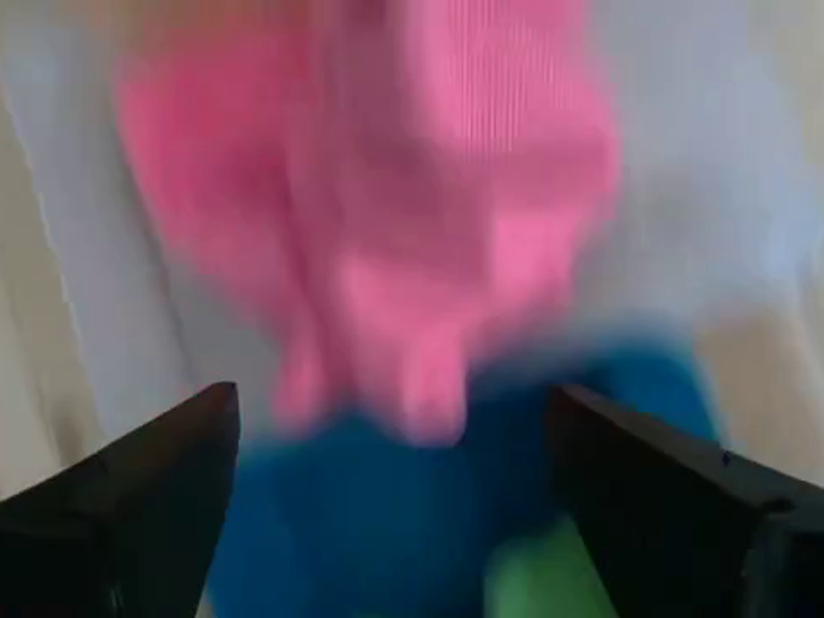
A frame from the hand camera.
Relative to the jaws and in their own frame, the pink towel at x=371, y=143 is 0 in left, 2 in up and 5 in forward.
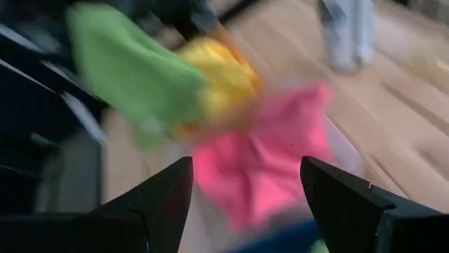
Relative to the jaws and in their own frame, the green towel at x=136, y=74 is 4 in left, 1 in up and 6 in forward.
